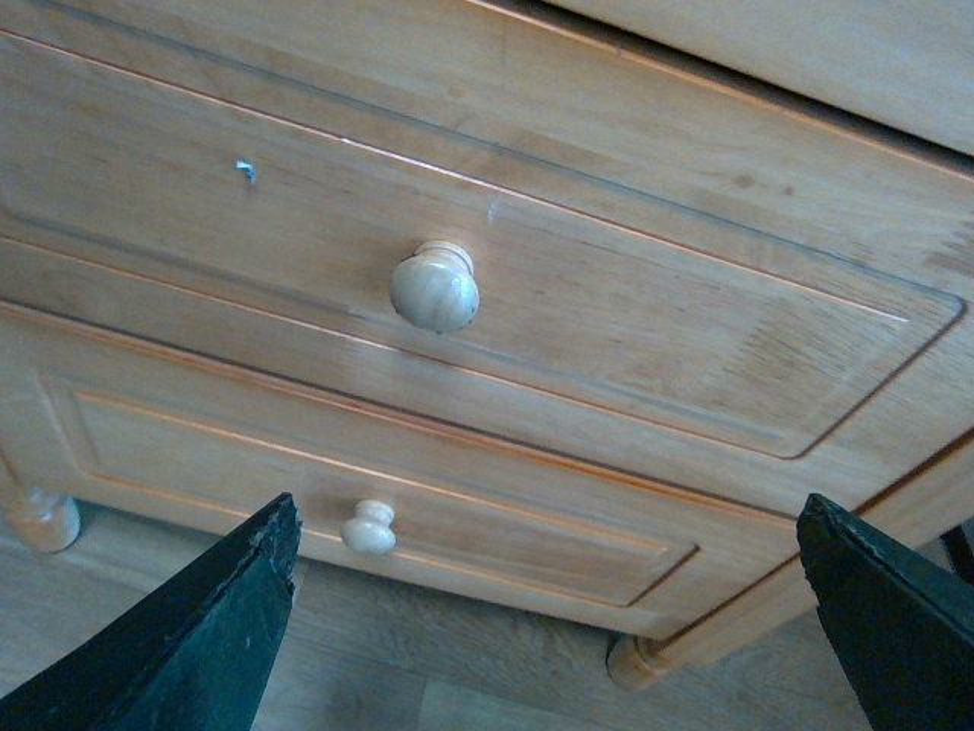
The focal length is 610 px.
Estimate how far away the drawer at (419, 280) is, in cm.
18.9
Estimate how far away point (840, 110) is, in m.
0.139
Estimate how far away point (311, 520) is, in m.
0.305
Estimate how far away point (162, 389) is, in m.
0.243
